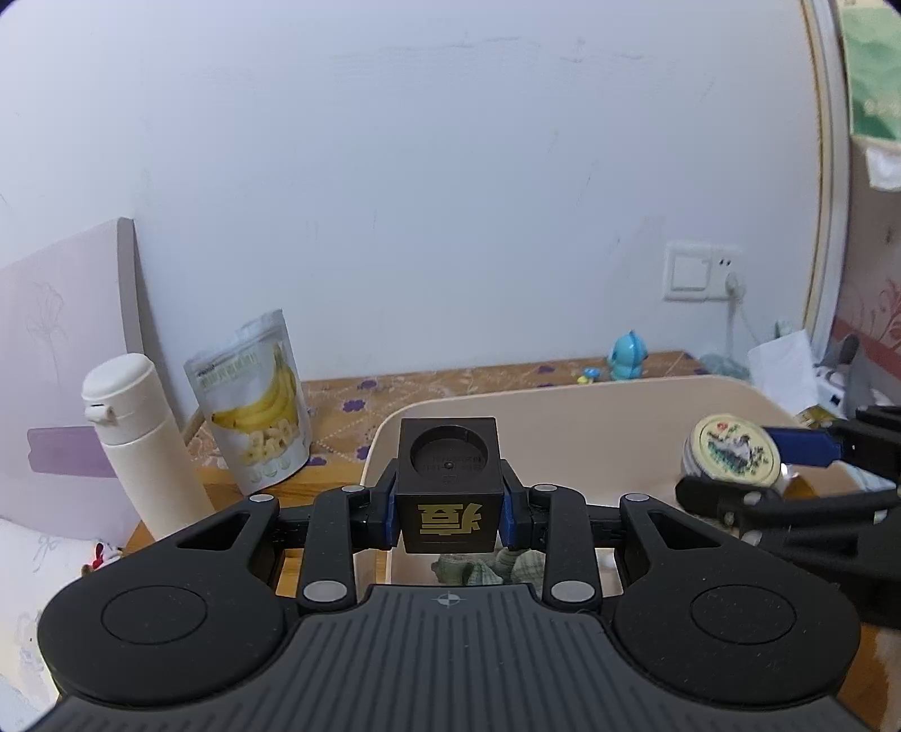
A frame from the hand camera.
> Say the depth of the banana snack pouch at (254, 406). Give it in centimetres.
36.2 centimetres
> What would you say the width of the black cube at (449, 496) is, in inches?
1.2 inches
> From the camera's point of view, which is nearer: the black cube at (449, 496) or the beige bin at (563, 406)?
The black cube
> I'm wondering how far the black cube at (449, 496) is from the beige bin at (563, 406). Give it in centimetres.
20.4 centimetres
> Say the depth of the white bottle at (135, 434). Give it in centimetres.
22.3 centimetres
